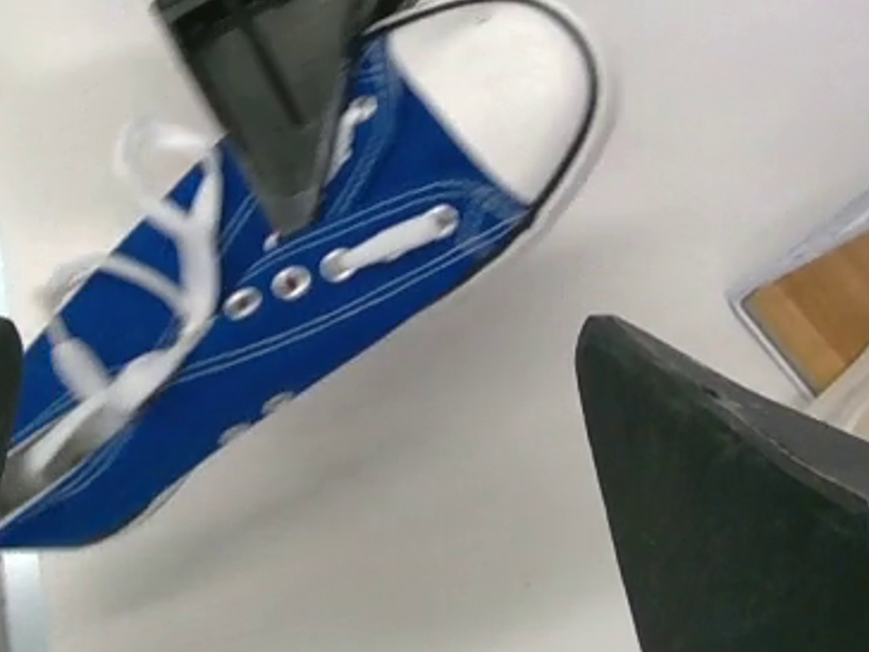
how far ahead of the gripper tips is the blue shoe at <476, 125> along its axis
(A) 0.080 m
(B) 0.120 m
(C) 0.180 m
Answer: B
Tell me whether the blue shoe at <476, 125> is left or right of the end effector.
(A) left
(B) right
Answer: B
